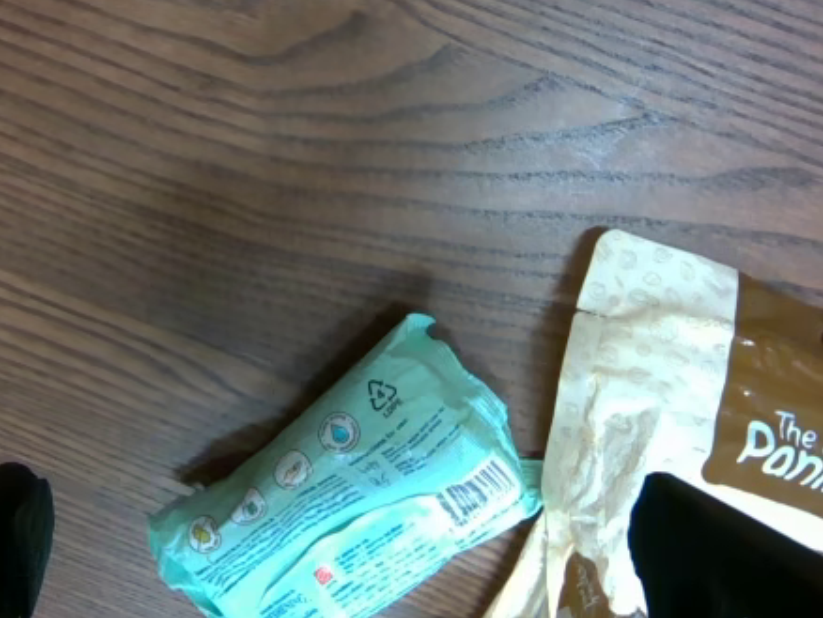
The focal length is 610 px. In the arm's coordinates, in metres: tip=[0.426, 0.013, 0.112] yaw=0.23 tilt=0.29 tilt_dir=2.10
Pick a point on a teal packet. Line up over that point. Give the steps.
Teal packet: pixel (348, 479)
Going straight down, the gripper lands at: (360, 322)
Offset right in the image ≈ -0.001 m
Offset up in the image ≈ -0.046 m
Image right, in the arm's axes = (cos(yaw), sin(yaw)) = (cos(0.23), sin(0.23)) = (0.974, 0.228)
Image up, in the arm's axes = (-sin(yaw), cos(yaw)) = (-0.228, 0.974)
Move = offset right × image right + offset up × image up = -0.001 × (0.974, 0.228) + (-0.046) × (-0.228, 0.974) = (0.010, -0.045) m
Goal = tip + move = (0.426, 0.013) + (0.010, -0.045) = (0.436, -0.032) m
Distance to move = √(0.010² + (-0.045)²) = 0.046 m
Lined up before moving (within 0.02 m)? 0.046 ≥ 0.02, so no
